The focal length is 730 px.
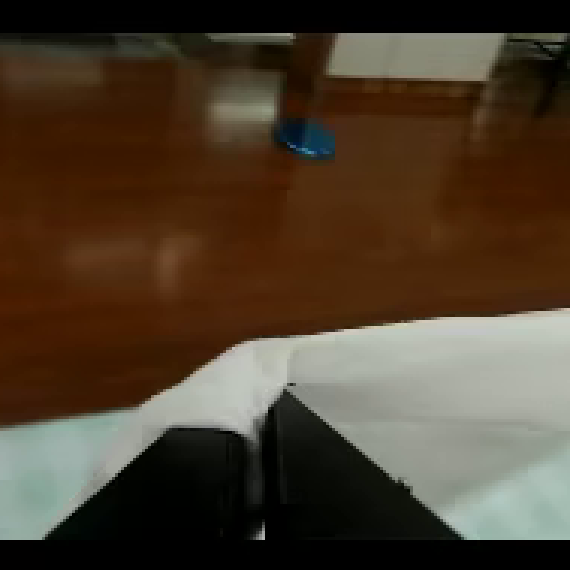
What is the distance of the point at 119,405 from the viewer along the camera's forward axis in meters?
0.777

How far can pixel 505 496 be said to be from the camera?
2.648 ft

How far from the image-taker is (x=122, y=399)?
78.2cm

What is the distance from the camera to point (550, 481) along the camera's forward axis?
839 millimetres

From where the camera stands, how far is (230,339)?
34.56 inches
